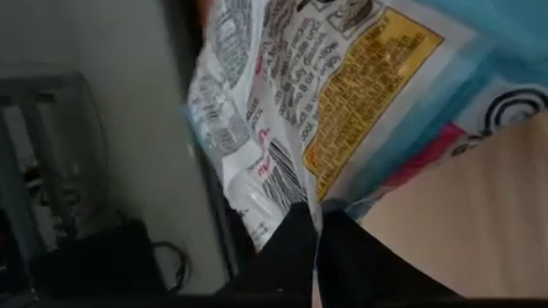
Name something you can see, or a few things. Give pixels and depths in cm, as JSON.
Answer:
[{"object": "blue noodle packet", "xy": [376, 73], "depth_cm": 8.3}]

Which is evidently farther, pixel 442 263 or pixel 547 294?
pixel 442 263

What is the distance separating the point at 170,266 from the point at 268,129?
1953mm

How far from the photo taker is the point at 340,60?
89mm

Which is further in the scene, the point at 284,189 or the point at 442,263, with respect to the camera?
the point at 442,263

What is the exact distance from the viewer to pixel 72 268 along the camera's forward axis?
1.739m

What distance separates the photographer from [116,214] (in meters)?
2.275

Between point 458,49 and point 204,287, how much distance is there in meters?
1.904

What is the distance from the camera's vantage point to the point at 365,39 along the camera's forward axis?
8.5 centimetres

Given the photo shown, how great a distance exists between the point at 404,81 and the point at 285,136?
0.036m

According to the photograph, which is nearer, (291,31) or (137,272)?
(291,31)

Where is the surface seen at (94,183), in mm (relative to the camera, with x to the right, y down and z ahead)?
(-1113, 186, 2379)

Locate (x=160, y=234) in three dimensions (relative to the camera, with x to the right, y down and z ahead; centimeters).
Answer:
(-59.3, 42.0, 199.0)

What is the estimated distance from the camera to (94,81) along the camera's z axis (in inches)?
81.39

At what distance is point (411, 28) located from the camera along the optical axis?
7.9cm

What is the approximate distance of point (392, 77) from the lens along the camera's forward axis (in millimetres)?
81

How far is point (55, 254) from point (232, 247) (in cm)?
179.4

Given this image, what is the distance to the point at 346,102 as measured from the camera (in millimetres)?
88
